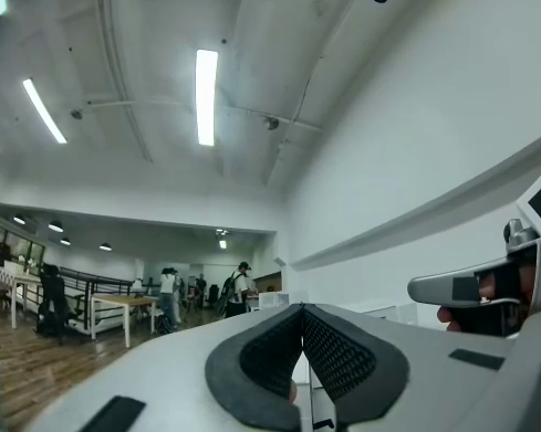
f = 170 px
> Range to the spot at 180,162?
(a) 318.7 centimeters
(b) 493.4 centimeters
a
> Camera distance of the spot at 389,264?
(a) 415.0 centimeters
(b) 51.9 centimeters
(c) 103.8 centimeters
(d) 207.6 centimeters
c
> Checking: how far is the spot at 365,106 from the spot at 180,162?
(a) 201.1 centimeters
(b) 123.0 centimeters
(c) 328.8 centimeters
c
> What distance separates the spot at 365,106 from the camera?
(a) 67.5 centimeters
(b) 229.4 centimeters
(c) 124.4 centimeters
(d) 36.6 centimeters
c
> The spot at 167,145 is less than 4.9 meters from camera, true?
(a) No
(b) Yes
b
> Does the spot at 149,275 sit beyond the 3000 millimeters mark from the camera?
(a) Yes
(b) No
a
